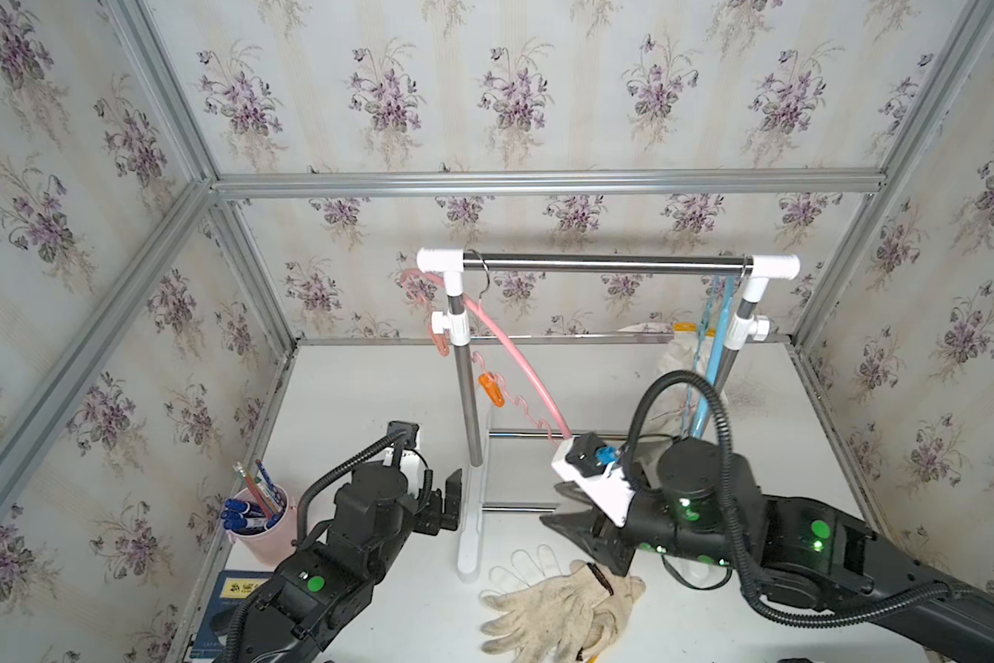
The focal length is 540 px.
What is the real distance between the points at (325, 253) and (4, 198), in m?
0.54
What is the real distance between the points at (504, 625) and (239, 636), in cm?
43.7
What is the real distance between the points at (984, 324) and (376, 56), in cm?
101.0
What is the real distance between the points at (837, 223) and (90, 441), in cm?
129.6
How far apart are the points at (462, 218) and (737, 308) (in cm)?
59.8
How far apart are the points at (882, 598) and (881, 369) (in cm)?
76.3
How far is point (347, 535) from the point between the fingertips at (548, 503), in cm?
21.2
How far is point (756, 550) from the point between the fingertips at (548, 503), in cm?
22.4
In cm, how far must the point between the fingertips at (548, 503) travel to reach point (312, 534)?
25.0
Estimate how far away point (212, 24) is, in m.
0.79
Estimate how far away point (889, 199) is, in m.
0.98
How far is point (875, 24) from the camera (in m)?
0.81
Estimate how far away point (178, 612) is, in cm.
88.7
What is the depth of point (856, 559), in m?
0.43
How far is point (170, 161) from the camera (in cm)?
88.0
